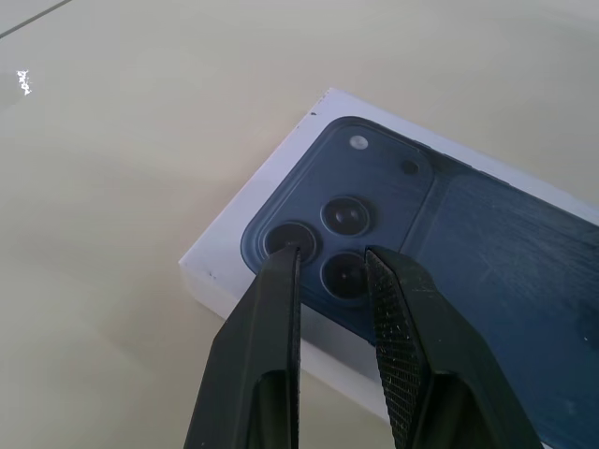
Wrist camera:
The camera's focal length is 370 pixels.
(1) i need the depth for the white box located at (221,266)
Solution: About 108 millimetres from the camera.
(2) What distance is the spot at (328,304) from the camera at?
Solution: Close to 105 millimetres.
(3) Looking at this photo, what's the depth of the spot at (295,317)?
Solution: About 69 millimetres.
(4) What's the extra depth of the spot at (289,136) beyond the spot at (129,354)?
Solution: It's 24 millimetres farther away.
(5) Depth estimate for the spot at (357,280), please.
Solution: Roughly 107 millimetres from the viewpoint.
(6) Next, the distance between the white box located at (221,266) and the spot at (289,136).
Solution: Approximately 57 millimetres.
(7) Tell me the distance from the camera to the spot at (338,95).
Solution: It's 147 millimetres away.
(8) What's the camera's distance to the spot at (255,260)?
Solution: I'd estimate 108 millimetres.
